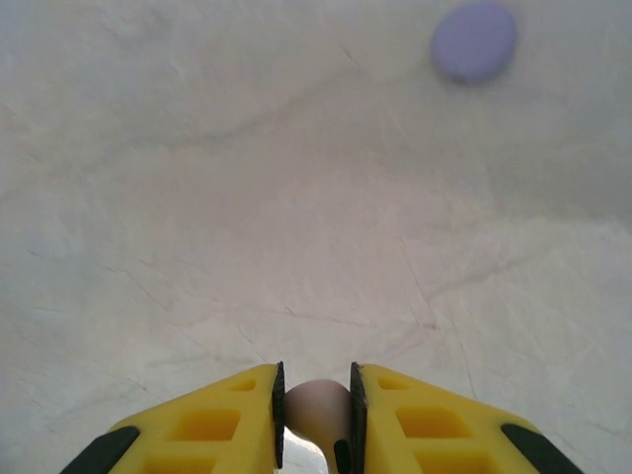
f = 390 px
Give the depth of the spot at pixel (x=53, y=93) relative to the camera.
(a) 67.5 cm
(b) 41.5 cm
b
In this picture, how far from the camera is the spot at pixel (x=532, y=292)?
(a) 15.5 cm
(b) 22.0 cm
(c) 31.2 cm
b
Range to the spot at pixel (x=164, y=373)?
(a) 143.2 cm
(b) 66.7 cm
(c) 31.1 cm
c
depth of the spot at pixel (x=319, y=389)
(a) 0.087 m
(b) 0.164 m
a
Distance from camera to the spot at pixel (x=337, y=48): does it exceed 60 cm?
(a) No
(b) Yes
a
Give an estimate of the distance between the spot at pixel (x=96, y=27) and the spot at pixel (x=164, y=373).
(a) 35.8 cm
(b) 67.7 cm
a
